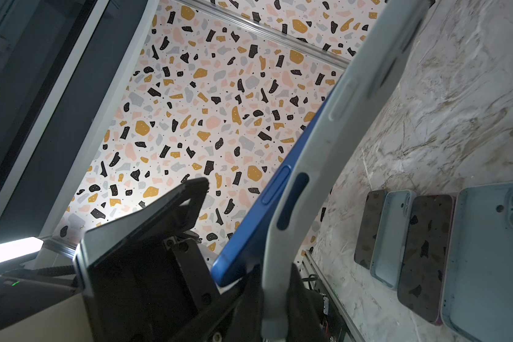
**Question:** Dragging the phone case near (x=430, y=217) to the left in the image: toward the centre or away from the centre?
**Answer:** toward the centre

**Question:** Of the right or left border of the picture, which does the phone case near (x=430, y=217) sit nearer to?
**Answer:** right

